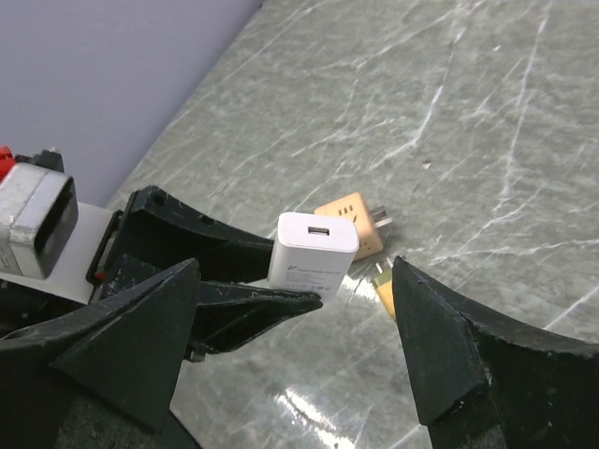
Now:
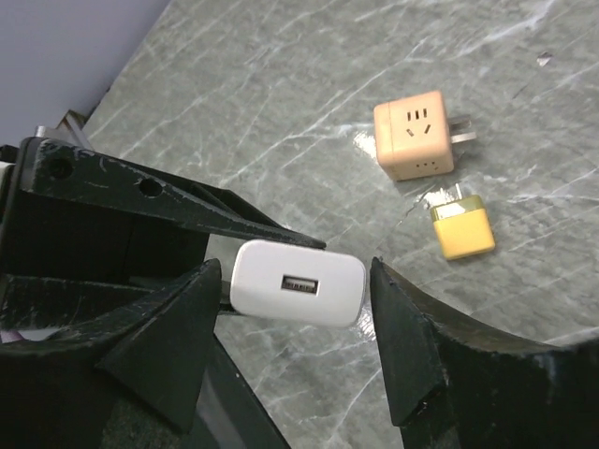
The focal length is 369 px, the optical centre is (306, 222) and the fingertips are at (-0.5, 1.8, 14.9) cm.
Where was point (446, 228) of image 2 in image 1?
[386, 291]
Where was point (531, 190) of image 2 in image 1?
[442, 253]
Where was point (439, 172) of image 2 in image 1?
[373, 252]
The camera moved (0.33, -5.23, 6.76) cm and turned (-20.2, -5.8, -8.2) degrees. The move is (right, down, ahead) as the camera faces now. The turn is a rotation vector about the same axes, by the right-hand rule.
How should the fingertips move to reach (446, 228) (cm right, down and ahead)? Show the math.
Same point in image 1: (386, 291)
Lens distortion: small
Without the rotation = (386, 291) rotated by (20.2, 5.8, 8.2) degrees = (424, 174)
Parallax in y = 174 − 228 = -54 px
Pixels from centre = 174 − 222 = -48 px
Depth = (focal length × move down − pixels from centre × move ahead) ÷ parallax = (369 × (-5.23) − (-48) × 6.76) ÷ (-54) = (-1929.87 − (-324.48)) ÷ (-54) = -1605.39 ÷ (-54) = 29.7 cm
Right of the camera = (x − centre x) × depth ÷ focal length = (446 − 306) × 29.7 ÷ 369 = 11.3 cm
Down from the camera = (y − centre y) × depth ÷ focal length = (228 − 222) × 29.7 ÷ 369 = 0.5 cm
Offset = (right, down, depth) − fingertips = (11.3, 0.5, 29.7) − (-0.5, 1.8, 14.9) = (11.8, -1.3, 14.8) cm
Between the fingers? no
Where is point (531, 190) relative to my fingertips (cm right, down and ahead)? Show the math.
Same point in image 1: (442, 253)
Lens distortion: small
Without the rotation = (442, 253) rotated by (20.2, 5.8, 8.2) degrees = (494, 143)
Parallax in y = 143 − 190 = -47 px
Pixels from centre = 143 − 222 = -79 px
Depth = (focal length × move down − pixels from centre × move ahead) ÷ parallax = (369 × (-5.23) − (-79) × 6.76) ÷ (-47) = (-1929.87 − (-534.04)) ÷ (-47) = -1395.83 ÷ (-47) = 29.7 cm
Right of the camera ≈ 18.3 cm
Down from the camera ≈ -2.6 cm
Offset = (right, down, depth) − fingertips = (18.3, -2.6, 29.7) − (-0.5, 1.8, 14.9) = (18.8, -4.4, 14.8) cm
Between the fingers? no
